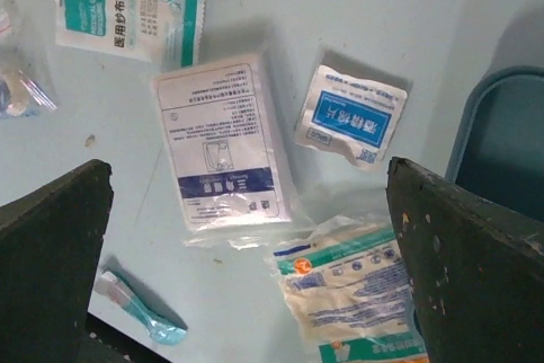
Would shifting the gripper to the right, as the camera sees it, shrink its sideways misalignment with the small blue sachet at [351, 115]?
yes

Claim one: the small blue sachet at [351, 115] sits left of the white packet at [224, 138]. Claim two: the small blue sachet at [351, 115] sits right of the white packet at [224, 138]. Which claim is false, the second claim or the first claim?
the first claim

